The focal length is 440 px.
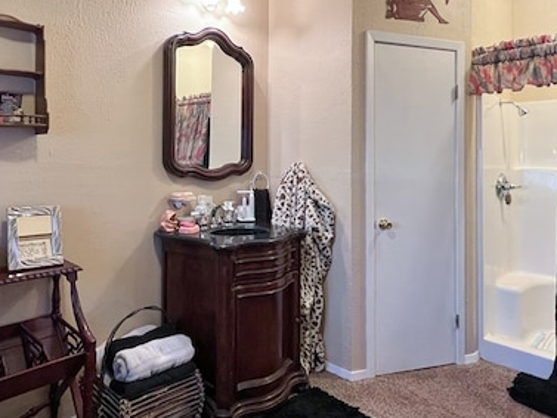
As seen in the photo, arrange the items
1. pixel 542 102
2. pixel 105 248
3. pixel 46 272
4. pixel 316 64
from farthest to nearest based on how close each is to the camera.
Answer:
1. pixel 542 102
2. pixel 316 64
3. pixel 105 248
4. pixel 46 272

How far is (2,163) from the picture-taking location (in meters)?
1.85

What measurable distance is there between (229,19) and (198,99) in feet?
1.90

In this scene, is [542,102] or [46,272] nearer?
[46,272]

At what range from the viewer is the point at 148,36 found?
7.42 feet

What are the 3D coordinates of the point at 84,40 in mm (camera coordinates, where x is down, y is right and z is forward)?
(-840, -968, 2032)

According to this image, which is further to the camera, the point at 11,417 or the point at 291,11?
the point at 291,11

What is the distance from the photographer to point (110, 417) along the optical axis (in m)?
1.99

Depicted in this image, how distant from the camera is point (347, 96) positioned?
2535 mm

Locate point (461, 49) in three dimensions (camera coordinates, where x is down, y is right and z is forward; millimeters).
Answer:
(-994, 1119, 2758)

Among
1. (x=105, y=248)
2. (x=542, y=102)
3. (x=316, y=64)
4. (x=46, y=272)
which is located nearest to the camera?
(x=46, y=272)

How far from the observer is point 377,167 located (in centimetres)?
264

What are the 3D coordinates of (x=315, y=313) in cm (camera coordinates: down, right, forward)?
(60, 20, 272)

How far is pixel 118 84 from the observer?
218 cm

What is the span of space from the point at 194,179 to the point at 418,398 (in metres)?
1.70

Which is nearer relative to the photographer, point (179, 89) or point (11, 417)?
point (11, 417)

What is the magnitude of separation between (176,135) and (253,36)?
90 centimetres

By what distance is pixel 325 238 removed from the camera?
2661 millimetres

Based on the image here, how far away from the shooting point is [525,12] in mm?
3171

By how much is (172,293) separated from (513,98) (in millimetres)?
2712

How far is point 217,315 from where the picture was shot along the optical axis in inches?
85.0

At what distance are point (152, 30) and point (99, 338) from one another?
1.66 meters

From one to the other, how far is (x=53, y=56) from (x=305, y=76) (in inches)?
57.8
